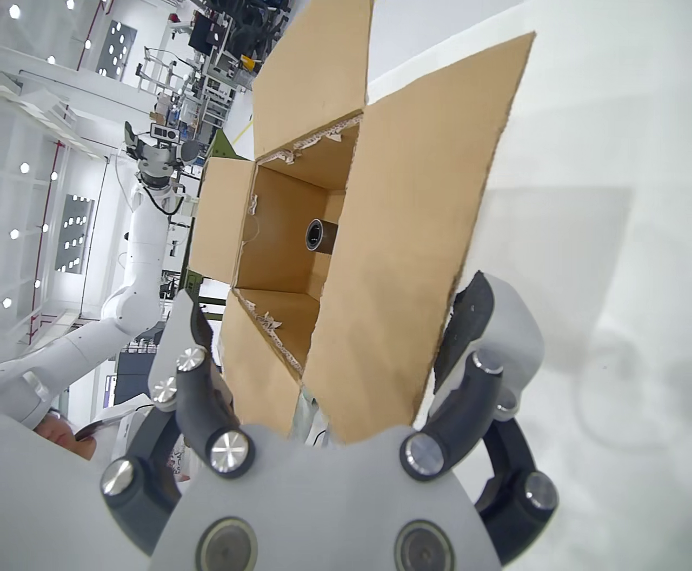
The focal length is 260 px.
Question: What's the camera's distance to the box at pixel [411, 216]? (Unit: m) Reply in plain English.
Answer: The camera is 0.134 m from the box at pixel [411, 216].

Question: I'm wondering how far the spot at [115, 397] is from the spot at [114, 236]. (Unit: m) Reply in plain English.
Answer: Close to 3.512 m.

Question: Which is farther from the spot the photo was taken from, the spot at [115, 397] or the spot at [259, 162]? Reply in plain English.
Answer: The farther one is the spot at [115, 397].

